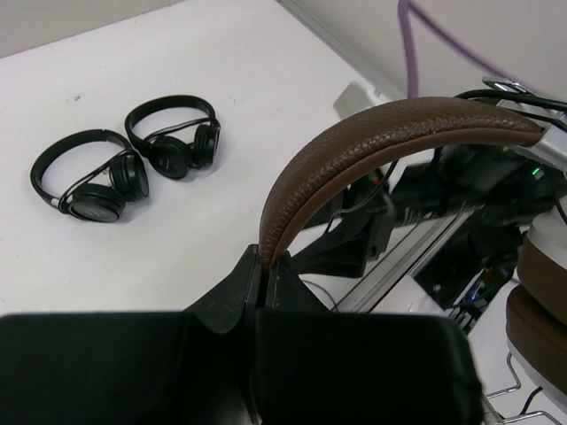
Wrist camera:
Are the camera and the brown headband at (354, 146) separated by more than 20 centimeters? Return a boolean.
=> false
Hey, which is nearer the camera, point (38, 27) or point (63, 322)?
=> point (63, 322)
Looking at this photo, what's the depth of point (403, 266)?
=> 57.6 centimeters
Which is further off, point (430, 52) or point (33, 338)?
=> point (430, 52)
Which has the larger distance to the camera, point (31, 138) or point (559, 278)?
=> point (31, 138)
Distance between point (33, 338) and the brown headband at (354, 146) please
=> 9.3 centimeters
